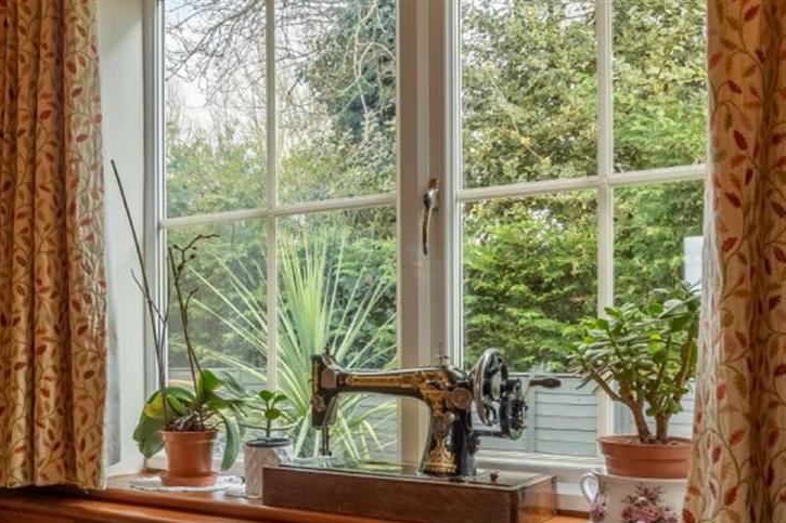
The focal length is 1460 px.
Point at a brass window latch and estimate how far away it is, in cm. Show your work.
Pixel: (428, 210)
Edge pixels: (422, 252), (435, 178)
Size in pixels = √((435 − 422)² + (252 − 178)²) = 75 px
Real size ≈ 13.0 cm
Depth = focal length × real size / size in pixels = 1460 × 13.0 / 75 = 253.1 cm
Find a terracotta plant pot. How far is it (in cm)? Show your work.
Pixel: (646, 457)
Edge pixels: (602, 453), (691, 461)
Size in pixels = √((691 − 602)² + (461 − 453)²) = 89 px
Real size ≈ 13.2 cm
Depth = focal length × real size / size in pixels = 1460 × 13.2 / 89 = 216.5 cm
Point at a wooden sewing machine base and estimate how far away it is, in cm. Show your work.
Pixel: (412, 495)
Edge pixels: (262, 482), (555, 506)
Size in pixels = √((555 − 262)² + (506 − 482)²) = 294 px
Real size ≈ 46.8 cm
Depth = focal length × real size / size in pixels = 1460 × 46.8 / 294 = 232.4 cm
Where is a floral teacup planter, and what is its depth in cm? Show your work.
Pixel: (634, 506)
Edge pixels: (583, 494), (680, 515)
Size in pixels = √((680 − 583)² + (515 − 494)²) = 99 px
Real size ≈ 14.6 cm
Depth = focal length × real size / size in pixels = 1460 × 14.6 / 99 = 215.3 cm
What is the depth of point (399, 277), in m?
2.526
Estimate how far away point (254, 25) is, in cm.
275.9
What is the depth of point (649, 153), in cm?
231.4
